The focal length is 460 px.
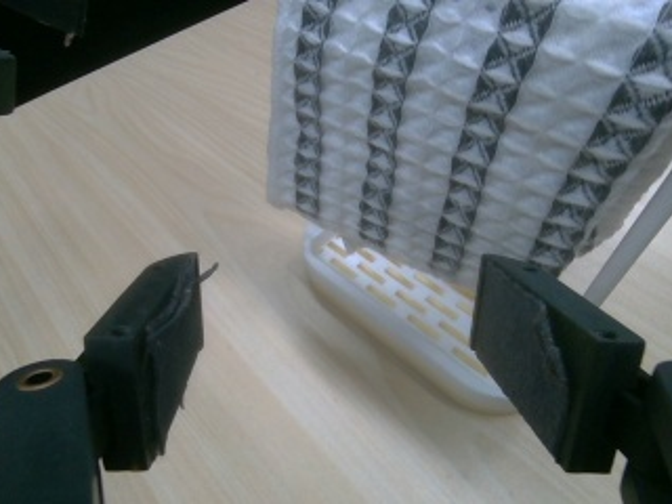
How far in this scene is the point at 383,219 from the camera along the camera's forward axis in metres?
0.209

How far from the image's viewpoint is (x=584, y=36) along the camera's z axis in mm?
123

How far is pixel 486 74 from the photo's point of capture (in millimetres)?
142

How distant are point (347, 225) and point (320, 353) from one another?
0.091m

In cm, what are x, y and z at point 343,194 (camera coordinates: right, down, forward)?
(0.3, -2.7, 21.1)

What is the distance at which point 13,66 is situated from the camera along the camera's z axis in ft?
0.455

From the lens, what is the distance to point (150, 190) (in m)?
0.369

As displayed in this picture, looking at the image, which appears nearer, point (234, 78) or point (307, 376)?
point (307, 376)

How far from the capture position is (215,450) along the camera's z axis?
0.241 metres

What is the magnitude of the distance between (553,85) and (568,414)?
0.321ft

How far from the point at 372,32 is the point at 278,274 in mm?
188

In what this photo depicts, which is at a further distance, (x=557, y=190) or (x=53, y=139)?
(x=53, y=139)

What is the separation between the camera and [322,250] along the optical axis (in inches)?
11.94

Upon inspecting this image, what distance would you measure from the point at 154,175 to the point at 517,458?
0.332 meters

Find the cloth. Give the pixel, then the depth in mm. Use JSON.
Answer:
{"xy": [492, 116], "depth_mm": 149}

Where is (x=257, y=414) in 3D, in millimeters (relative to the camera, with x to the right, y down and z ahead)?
(-44, 91, 253)

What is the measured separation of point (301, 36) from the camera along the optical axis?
172 mm

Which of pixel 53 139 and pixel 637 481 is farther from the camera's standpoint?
pixel 53 139
